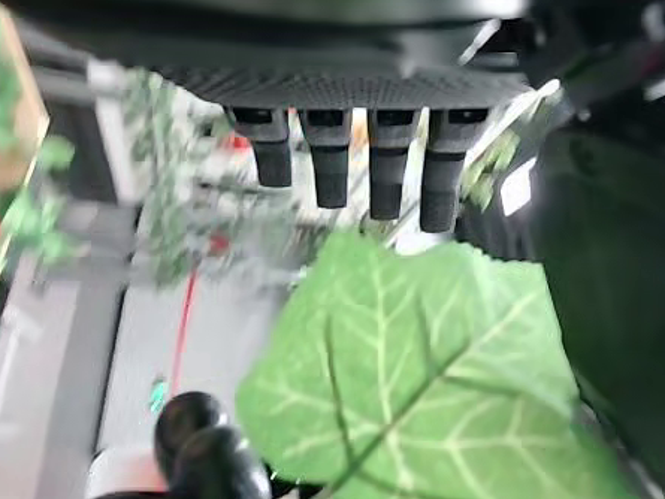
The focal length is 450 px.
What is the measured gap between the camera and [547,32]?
6.0cm

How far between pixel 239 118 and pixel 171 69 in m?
0.082

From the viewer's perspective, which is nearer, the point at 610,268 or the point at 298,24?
the point at 298,24

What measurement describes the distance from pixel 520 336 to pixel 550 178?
9.7cm

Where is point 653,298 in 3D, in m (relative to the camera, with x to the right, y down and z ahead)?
(0.063, 0.010, 0.087)

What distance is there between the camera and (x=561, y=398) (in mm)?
157

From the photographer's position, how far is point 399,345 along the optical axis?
0.592 feet

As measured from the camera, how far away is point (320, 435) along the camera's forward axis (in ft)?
0.551

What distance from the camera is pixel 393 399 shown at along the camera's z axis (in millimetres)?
171

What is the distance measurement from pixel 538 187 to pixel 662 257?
0.097 ft

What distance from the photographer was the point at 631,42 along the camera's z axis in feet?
0.200

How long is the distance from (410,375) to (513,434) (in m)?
0.041

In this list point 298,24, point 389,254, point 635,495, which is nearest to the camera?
point 298,24

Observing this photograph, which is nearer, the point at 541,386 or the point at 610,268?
the point at 610,268

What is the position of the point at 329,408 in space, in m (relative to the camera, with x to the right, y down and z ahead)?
(-0.001, 0.060, 0.172)

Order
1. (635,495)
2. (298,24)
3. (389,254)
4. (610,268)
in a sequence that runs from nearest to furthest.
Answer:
1. (298,24)
2. (610,268)
3. (635,495)
4. (389,254)

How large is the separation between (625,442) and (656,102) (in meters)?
0.103

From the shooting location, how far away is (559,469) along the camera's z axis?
0.146 metres

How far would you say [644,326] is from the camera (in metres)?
0.092

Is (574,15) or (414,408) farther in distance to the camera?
(414,408)

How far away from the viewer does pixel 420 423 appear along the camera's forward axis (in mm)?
165

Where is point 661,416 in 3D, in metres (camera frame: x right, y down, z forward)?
(0.079, 0.040, 0.106)

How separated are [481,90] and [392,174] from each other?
3.92 inches
